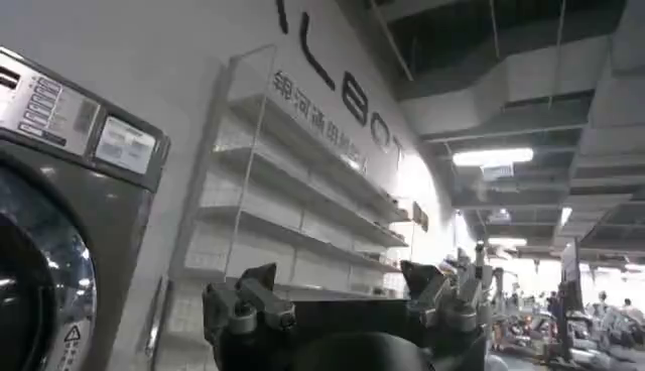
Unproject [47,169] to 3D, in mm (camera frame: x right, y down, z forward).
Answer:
(-448, -36, 531)

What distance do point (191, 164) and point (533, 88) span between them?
4.83 metres

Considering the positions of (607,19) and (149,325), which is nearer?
(149,325)

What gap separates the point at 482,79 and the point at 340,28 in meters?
2.13

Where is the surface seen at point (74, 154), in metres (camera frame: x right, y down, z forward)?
(-0.429, -0.064, 0.561)

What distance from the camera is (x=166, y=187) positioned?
1707 millimetres

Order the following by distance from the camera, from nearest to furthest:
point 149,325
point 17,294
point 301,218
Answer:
point 17,294 → point 149,325 → point 301,218

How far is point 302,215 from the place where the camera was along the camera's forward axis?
2688 millimetres

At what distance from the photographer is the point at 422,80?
15.716ft

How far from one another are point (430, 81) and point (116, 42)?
4.13 meters

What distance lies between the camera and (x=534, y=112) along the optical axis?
5.21 m

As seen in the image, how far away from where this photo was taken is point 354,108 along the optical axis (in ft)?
11.81

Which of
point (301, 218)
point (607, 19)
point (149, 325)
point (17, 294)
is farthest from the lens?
point (607, 19)

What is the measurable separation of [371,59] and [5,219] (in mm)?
4040

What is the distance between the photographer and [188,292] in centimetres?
170.5

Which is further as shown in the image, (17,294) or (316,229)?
(316,229)

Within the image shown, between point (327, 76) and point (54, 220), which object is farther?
point (327, 76)

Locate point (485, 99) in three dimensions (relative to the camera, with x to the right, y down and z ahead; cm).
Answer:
(225.2, -131.5, 470.6)

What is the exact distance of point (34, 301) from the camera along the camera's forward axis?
1.773 feet

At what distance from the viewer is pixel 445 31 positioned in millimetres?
4507

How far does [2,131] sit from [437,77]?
16.091 ft

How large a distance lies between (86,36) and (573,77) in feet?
17.29

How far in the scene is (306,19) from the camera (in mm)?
2834
